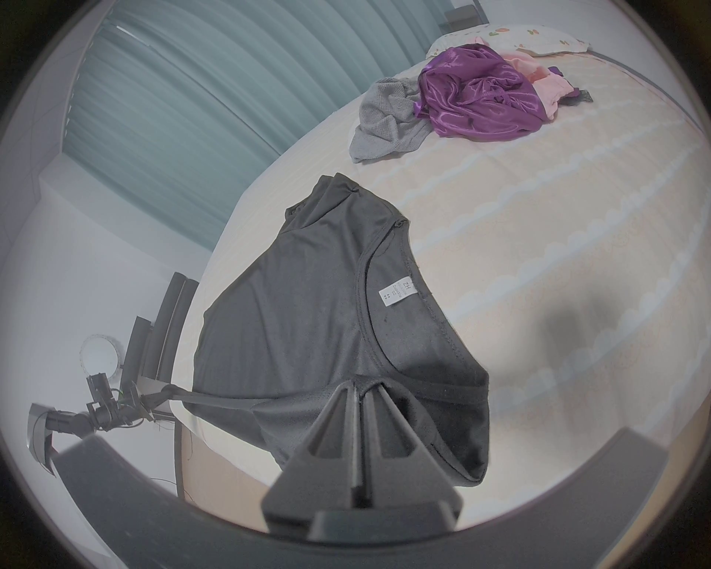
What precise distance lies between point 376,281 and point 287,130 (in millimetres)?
1605

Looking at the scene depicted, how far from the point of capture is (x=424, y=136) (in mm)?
264

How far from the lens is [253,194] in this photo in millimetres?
926

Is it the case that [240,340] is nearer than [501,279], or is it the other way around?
[501,279]

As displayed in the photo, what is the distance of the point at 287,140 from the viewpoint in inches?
48.27

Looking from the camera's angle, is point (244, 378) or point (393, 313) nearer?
point (393, 313)

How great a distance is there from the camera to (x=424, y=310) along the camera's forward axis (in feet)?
0.51

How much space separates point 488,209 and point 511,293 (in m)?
0.09

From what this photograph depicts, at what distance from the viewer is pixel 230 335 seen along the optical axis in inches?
13.38

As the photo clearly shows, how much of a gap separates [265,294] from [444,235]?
0.29 m

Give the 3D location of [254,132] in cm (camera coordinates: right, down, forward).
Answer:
(-78.2, -117.8, 113.9)

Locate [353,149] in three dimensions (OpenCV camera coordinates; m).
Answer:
(-0.003, -0.262, 0.326)

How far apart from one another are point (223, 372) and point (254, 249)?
1.018 feet

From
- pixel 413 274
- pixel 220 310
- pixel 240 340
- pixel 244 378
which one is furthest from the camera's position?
pixel 220 310

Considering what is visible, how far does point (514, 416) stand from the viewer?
0.09 meters

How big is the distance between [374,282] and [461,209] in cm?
12.1

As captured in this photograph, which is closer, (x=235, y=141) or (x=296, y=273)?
(x=296, y=273)

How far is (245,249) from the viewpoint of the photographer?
1.710ft

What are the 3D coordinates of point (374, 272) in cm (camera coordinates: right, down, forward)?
(2.0, -1.3, 20.0)

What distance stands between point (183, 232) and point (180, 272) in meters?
0.54

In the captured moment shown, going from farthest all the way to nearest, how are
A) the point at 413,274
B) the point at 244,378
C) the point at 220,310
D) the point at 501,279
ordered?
the point at 220,310 → the point at 244,378 → the point at 413,274 → the point at 501,279

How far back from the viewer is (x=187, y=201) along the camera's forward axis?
5.131ft

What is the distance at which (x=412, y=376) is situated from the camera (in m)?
0.14
